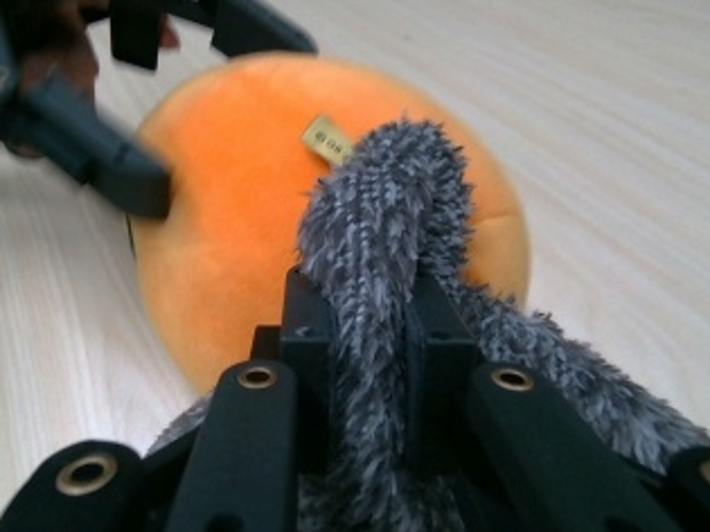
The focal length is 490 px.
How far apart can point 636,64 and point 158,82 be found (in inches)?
13.00

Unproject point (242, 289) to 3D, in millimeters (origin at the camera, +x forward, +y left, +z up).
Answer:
(114, 27, -6)

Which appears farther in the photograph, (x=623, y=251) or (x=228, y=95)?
(x=623, y=251)

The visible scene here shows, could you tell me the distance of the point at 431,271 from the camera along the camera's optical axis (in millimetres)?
99

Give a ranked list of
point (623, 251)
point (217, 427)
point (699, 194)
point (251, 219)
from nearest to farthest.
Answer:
point (217, 427) → point (251, 219) → point (623, 251) → point (699, 194)

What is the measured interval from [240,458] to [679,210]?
260 mm

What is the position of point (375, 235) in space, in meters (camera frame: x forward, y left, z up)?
(0.091, -0.003, 0.006)

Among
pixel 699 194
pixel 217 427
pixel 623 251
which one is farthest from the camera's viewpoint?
pixel 699 194

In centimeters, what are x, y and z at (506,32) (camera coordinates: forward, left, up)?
(37.4, -11.1, 17.3)

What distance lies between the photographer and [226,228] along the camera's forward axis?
0.373 feet

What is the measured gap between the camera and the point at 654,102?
30.7cm

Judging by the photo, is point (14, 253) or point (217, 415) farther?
point (14, 253)

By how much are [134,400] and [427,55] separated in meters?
0.300

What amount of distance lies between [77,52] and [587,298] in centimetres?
22.8

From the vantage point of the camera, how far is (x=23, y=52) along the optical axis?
0.163m

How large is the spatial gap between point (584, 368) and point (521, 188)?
18.3cm

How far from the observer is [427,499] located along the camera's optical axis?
0.081 m

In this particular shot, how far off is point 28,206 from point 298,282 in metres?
0.253

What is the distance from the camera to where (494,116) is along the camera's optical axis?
12.02 inches

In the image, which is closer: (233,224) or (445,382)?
(445,382)

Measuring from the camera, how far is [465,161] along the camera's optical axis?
0.127 metres

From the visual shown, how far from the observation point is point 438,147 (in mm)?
121

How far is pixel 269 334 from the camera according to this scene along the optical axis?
3.54 inches
